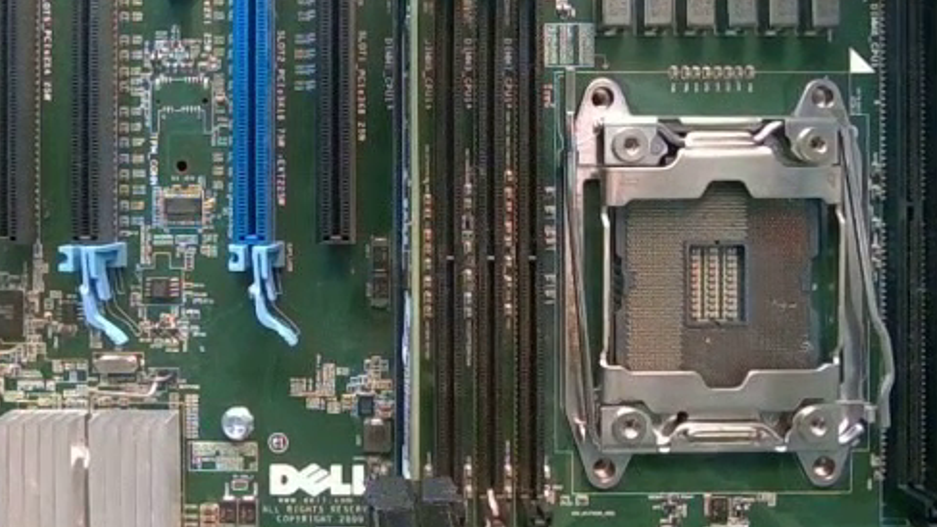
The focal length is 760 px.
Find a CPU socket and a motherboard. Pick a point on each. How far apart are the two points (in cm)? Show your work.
CPU socket: at (718, 308), depth ≈ 19.1 cm
Motherboard: at (312, 120), depth ≈ 19.4 cm
Difference across the image ≈ 11.4 cm
Depth difference = 19.4 - 19.1 = 0.3 cm
Total distance = √(difference across the image² + depth difference²) = √(11.4² + 0.3²) = 11.4 cm
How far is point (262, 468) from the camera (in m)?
0.19
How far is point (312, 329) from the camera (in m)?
0.19
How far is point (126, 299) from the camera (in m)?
0.20
